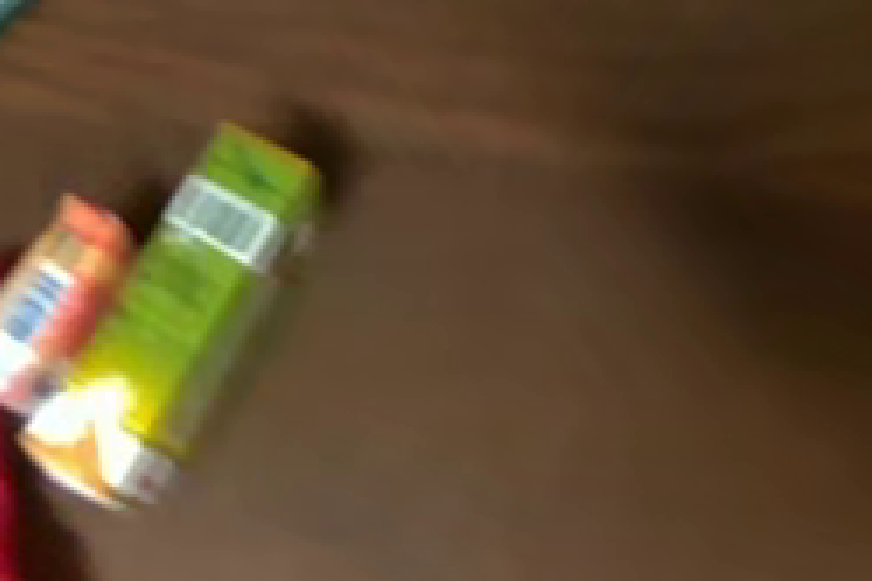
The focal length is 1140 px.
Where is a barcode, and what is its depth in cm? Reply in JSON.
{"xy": [215, 215], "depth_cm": 39.1}
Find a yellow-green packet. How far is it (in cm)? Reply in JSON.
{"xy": [113, 428], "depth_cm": 36.3}
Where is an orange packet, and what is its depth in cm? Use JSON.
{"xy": [43, 313], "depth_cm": 38.8}
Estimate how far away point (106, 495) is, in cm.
36.7
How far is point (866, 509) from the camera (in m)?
0.382
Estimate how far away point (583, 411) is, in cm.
40.6
